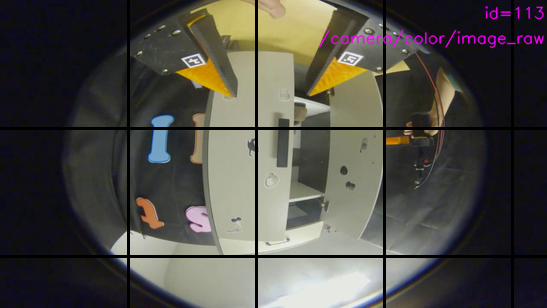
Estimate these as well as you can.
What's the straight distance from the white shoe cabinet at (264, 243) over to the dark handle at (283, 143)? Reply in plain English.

Straight-line distance, the white shoe cabinet at (264, 243) to the dark handle at (283, 143): 50.1 cm.

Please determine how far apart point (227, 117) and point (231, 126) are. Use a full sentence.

The estimated distance from point (231, 126) to point (227, 117) is 3.4 cm.

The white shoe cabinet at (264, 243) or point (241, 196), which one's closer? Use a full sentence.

Of point (241, 196) and the white shoe cabinet at (264, 243), the shallower in depth is point (241, 196).

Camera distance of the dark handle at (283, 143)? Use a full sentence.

Seen from the camera, the dark handle at (283, 143) lies at a depth of 39.9 cm.

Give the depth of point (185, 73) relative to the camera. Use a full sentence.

The range from the camera to point (185, 73) is 8.0 cm.

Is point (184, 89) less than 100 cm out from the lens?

yes

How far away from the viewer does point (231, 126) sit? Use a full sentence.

The camera sees point (231, 126) at a depth of 38.4 cm.

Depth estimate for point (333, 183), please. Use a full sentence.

The distance between the lens and point (333, 183) is 52.3 cm.

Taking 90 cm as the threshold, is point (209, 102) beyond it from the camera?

no

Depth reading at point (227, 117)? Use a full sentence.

The estimated depth of point (227, 117) from the camera is 37.7 cm.

